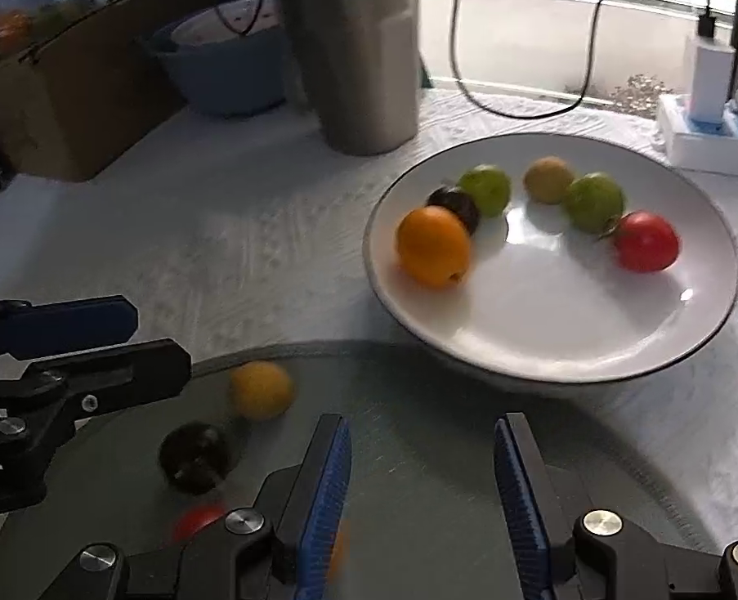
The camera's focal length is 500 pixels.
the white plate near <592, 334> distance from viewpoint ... 20.1 cm
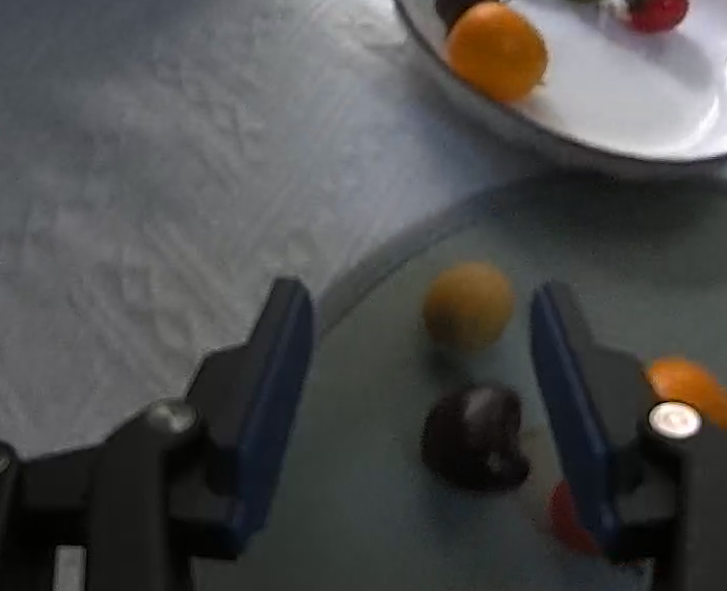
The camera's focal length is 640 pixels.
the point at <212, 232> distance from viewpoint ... 19.2 cm
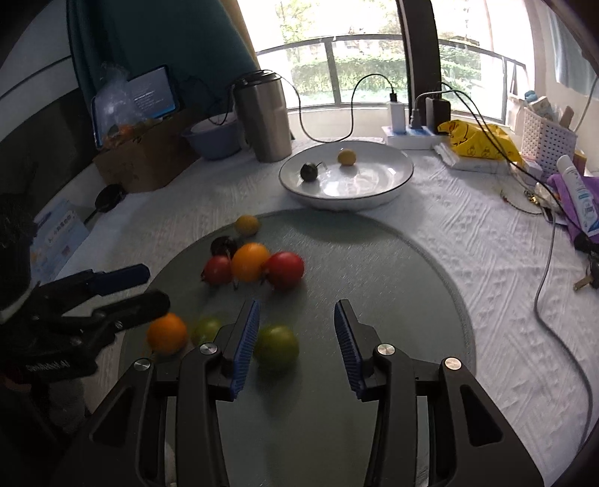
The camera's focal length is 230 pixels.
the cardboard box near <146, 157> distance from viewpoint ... 36.8 cm
